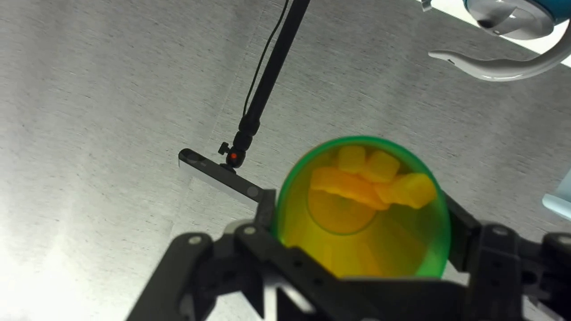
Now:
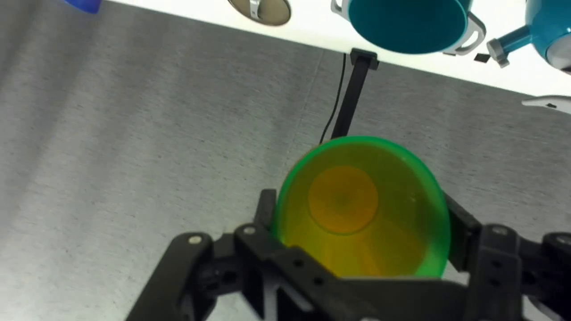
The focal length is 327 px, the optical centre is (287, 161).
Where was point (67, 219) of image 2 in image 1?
[18, 94]
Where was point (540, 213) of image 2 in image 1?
[474, 132]
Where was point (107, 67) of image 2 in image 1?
out of view
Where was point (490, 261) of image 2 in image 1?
on the gripper
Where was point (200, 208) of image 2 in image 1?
[156, 97]
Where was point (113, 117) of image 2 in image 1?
out of view
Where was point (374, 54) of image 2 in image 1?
out of view
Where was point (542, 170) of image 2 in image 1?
[488, 92]
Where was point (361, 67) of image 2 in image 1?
out of view
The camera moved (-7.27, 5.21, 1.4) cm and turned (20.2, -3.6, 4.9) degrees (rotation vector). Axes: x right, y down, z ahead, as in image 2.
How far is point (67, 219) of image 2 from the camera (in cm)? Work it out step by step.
Match in image 1: (18, 94)
Lens distortion: small
Without the rotation = (18, 94) rotated by (-20.2, 3.6, -4.9) degrees = (50, 232)
Disparity in x = 50 − 67 = -17 px
Pixels from centre = 50 − 287 = -237 px
Depth = (focal length × move right − pixels from centre × move ahead) ÷ disparity = (327 × (-7.27) − (-237) × 1.4) ÷ (-17) = (-2377.29 − (-331.8)) ÷ (-17) = -2045.49 ÷ (-17) = 120.3 cm
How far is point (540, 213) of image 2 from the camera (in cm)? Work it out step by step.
Match in image 1: (474, 132)
Lens distortion: small
Without the rotation = (474, 132) rotated by (-20.2, 3.6, -4.9) degrees = (509, 232)
Disparity in x = 509 − 540 = -31 px
Pixels from centre = 509 − 287 = 222 px
Depth = (focal length × move right − pixels from centre × move ahead) ÷ disparity = (327 × (-7.27) − 222 × 1.4) ÷ (-31) = (-2377.29 − 310.8) ÷ (-31) = -2688.09 ÷ (-31) = 86.7 cm
